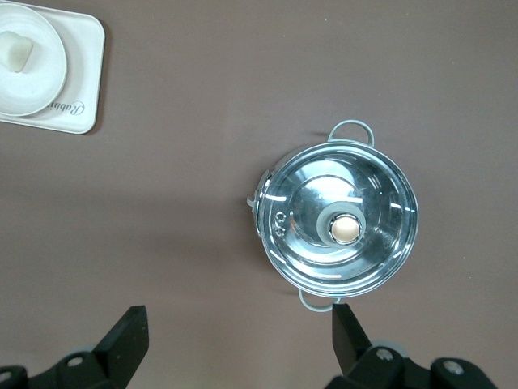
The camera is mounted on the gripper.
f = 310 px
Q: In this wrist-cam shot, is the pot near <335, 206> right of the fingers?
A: Yes.
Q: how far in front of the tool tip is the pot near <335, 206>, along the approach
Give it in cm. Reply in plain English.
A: I'd say 28.6 cm.
